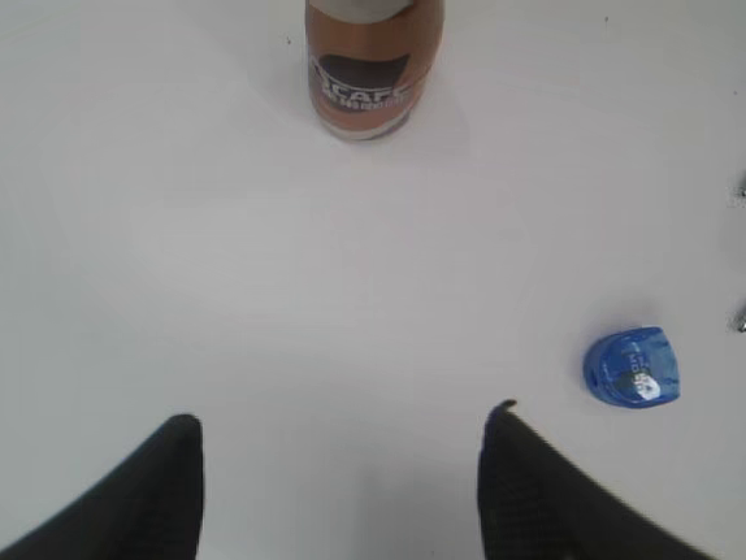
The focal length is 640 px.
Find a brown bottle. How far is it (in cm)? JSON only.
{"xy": [372, 48], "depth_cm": 24.2}
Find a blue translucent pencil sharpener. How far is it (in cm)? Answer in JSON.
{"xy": [632, 370], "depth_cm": 30.2}
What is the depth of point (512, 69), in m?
0.338
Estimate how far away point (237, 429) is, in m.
0.320
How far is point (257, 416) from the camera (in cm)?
32.0
